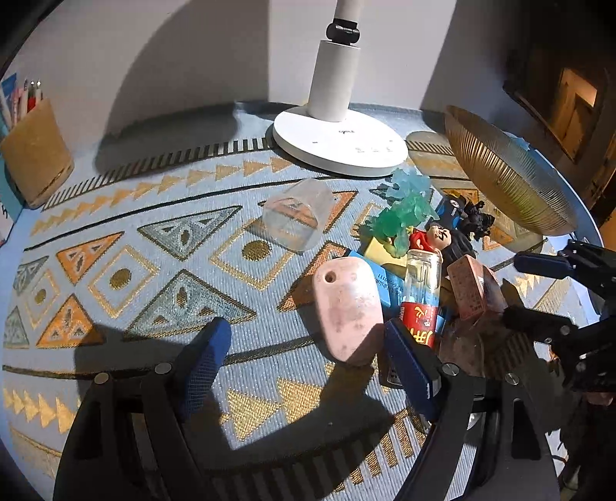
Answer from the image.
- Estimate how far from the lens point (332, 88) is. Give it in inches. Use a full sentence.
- Looking through the camera, point (332, 88) is about 8.3 inches away.
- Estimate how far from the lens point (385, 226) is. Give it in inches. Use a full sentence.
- Looking through the camera, point (385, 226) is about 6.0 inches away.
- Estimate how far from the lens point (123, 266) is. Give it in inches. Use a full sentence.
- Looking through the camera, point (123, 266) is about 5.1 inches away.
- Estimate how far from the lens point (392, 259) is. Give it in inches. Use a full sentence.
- Looking through the camera, point (392, 259) is about 5.7 inches away.
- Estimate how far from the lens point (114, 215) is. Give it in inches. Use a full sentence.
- Looking through the camera, point (114, 215) is about 6.0 inches away.
